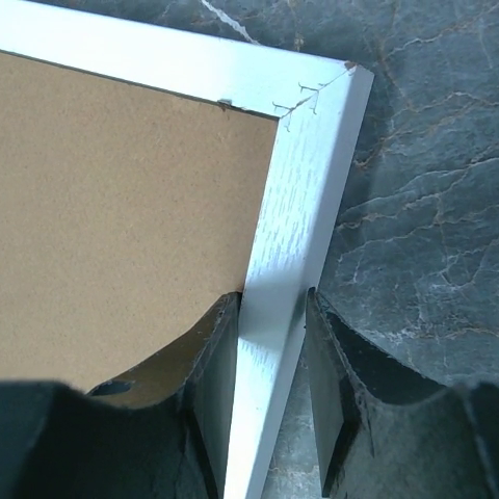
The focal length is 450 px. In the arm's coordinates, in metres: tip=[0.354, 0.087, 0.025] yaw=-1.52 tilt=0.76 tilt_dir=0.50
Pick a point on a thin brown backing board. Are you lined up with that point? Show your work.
Thin brown backing board: pixel (50, 187)
Going straight down, the gripper lands at: (278, 296)
Gap right in the image ≈ -0.100 m
Gap up in the image ≈ 0.034 m
Image right, in the arm's axes = (cos(yaw), sin(yaw)) = (cos(-1.52), sin(-1.52)) = (0.051, -0.999)
Image up, in the arm's axes = (-sin(yaw), cos(yaw)) = (0.999, 0.051)
Move = gap right · image right + gap up · image up = -0.100 · (0.051, -0.999) + 0.034 · (0.999, 0.051) = (0.029, 0.102) m
Target = tip + move = (0.354, 0.087) + (0.029, 0.102) = (0.383, 0.189) m
Distance to move = √(0.029² + 0.102²) = 0.106 m
Lined up (within 0.02 m)? 0.106 ≥ 0.02, so no
